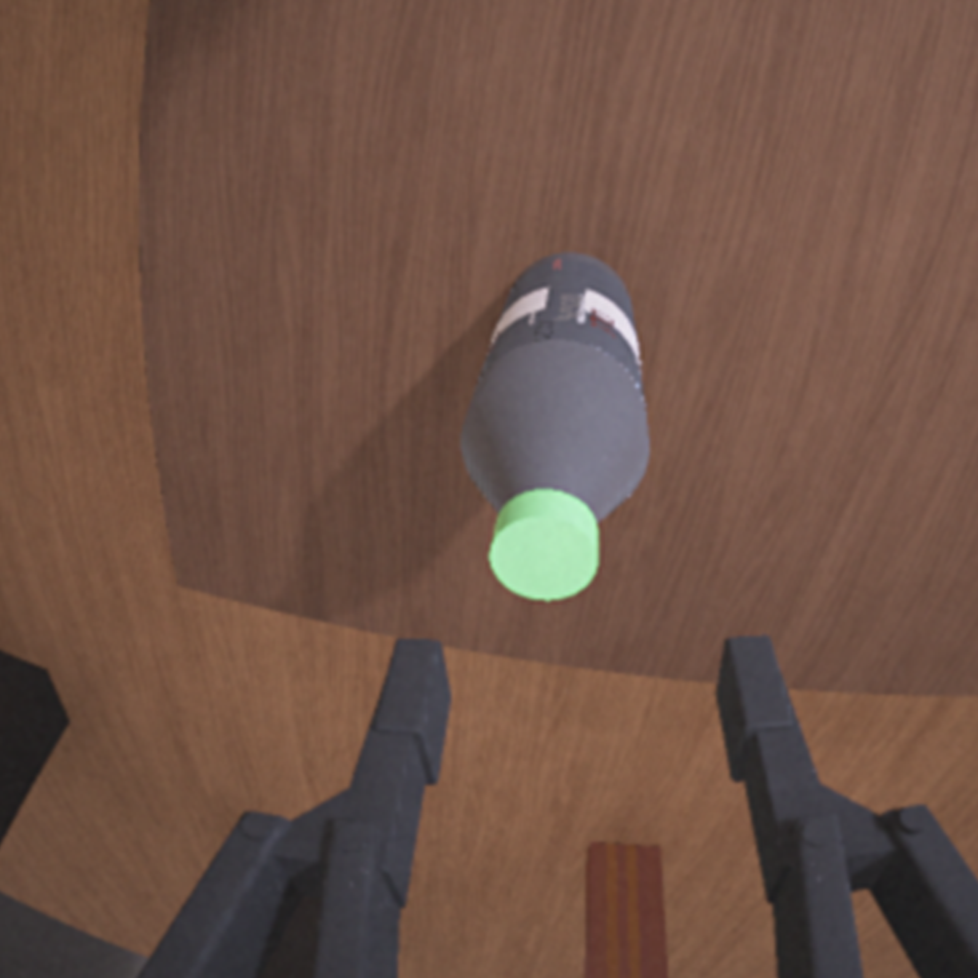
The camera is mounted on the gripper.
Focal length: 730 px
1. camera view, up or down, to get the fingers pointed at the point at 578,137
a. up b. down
a.
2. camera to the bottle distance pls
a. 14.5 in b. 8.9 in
b.
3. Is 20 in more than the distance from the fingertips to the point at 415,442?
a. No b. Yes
b.
